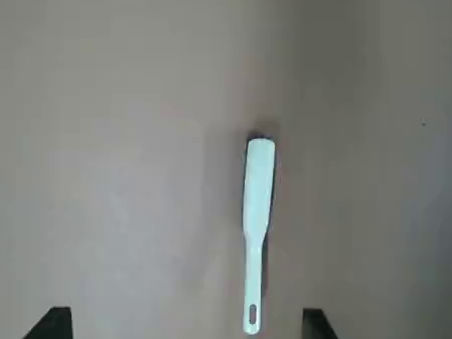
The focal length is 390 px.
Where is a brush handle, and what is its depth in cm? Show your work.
Position in the image: (252, 314)
Edge pixels: (251, 334), (253, 242)
Apparent span = √((253 - 251)² + (334 - 242)²) = 92 px
Physical span ≈ 12.7 cm
Depth = focal length · physical span / apparent span = 390 · 12.7 / 92 = 53.8 cm
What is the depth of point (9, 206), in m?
0.61
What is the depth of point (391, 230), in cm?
61.9
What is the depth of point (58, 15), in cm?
57.6
